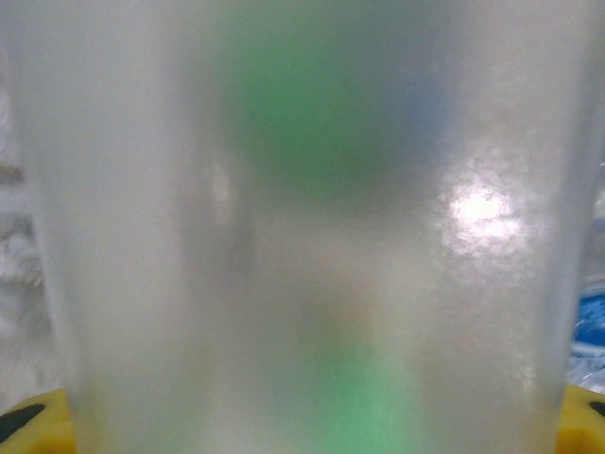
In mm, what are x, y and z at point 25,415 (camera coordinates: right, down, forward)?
(-46, 31, 61)

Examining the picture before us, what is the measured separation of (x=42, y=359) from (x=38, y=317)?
0.064 feet

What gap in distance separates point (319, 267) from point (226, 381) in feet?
0.241

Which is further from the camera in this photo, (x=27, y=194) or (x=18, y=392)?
(x=27, y=194)

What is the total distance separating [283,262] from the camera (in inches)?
7.36

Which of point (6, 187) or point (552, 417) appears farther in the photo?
point (6, 187)

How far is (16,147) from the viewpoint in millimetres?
188

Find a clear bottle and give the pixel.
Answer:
(302,237)

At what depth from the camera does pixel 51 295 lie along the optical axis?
0.566ft

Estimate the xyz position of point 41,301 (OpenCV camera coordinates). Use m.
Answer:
(-0.126, 0.035, 0.174)

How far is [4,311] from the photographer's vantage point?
0.555 ft

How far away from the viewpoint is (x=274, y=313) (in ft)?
0.614

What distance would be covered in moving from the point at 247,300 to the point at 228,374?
0.038 meters

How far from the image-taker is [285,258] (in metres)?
0.187

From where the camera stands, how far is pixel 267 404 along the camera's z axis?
0.186 m

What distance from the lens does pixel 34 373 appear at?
167 mm

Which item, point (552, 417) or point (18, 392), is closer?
point (552, 417)

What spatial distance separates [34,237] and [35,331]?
0.045m
